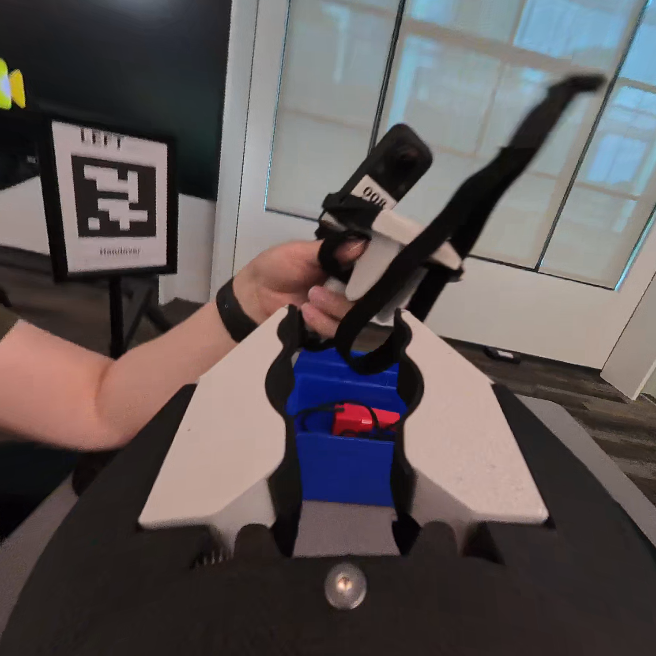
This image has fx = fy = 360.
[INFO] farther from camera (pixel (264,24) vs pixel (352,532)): pixel (264,24)
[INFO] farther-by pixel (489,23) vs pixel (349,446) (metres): 1.98
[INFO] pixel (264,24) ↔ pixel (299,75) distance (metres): 0.33
